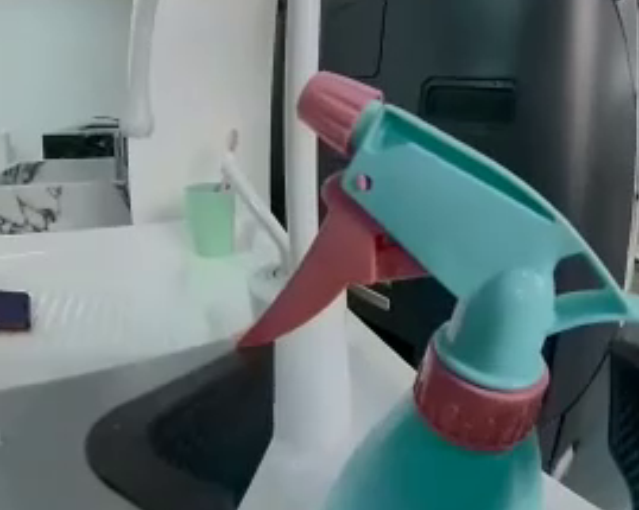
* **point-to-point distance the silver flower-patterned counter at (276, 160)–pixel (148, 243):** not found
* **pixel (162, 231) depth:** 23.0 inches
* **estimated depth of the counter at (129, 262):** 19.1 inches
